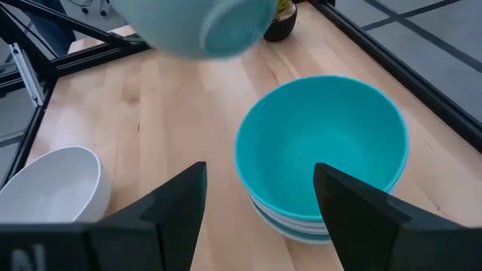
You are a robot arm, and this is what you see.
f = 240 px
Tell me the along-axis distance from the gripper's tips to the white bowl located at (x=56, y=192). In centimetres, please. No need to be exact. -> 22
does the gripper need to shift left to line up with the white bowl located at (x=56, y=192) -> yes
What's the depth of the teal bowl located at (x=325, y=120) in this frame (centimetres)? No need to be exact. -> 28
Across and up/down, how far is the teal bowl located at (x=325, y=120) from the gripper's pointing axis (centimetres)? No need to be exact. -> right 9, down 3
